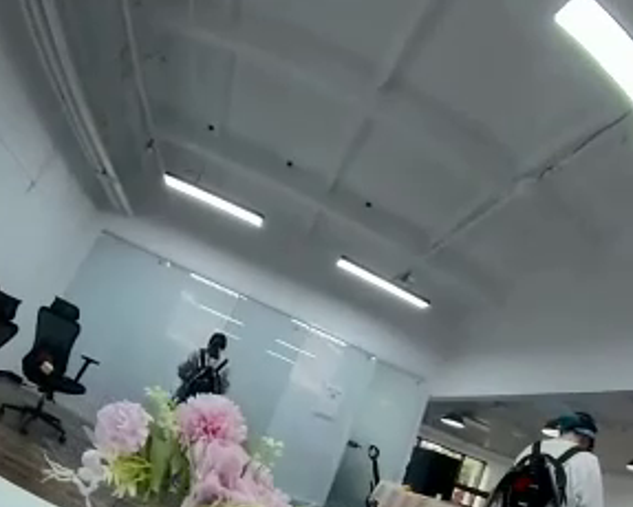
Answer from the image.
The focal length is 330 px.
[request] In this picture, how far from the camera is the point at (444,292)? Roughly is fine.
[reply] 5.2 m
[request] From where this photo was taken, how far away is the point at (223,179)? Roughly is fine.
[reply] 4.8 m
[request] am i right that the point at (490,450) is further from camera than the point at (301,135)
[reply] yes
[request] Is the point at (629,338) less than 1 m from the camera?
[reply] no
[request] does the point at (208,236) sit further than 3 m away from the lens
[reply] yes
